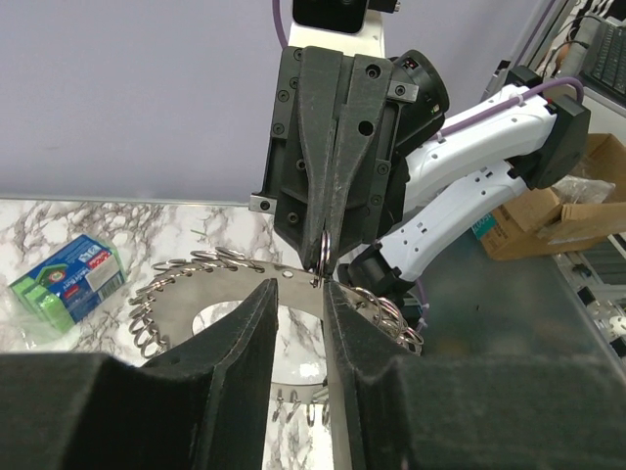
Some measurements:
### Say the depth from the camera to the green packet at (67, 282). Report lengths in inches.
20.0 inches

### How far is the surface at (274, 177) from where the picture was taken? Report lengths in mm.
233 millimetres

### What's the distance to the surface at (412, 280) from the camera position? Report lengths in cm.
53.6 centimetres

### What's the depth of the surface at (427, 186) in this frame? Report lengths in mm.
378 millimetres

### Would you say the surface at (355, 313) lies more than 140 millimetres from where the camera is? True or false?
False

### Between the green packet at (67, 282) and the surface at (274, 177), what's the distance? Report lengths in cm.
42.4 centimetres

